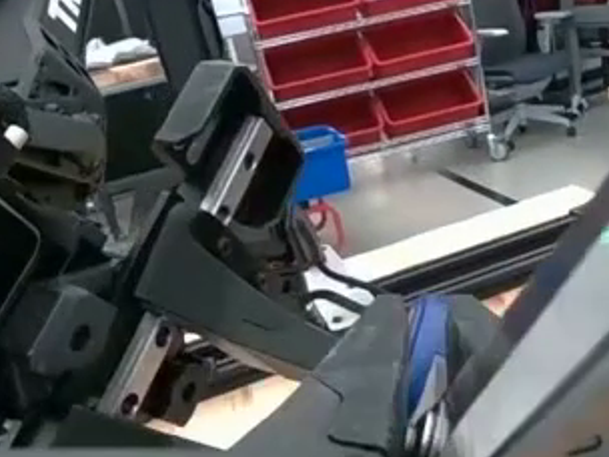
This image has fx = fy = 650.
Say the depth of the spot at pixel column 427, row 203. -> I'd estimate 322.0 cm.
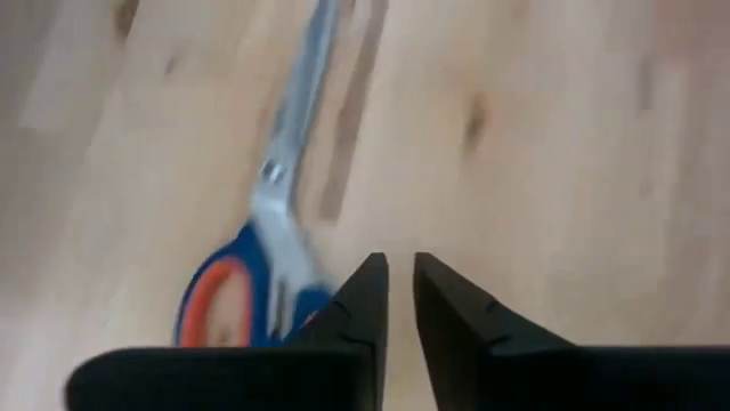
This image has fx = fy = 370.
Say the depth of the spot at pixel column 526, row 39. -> I'd estimate 16.8 cm.
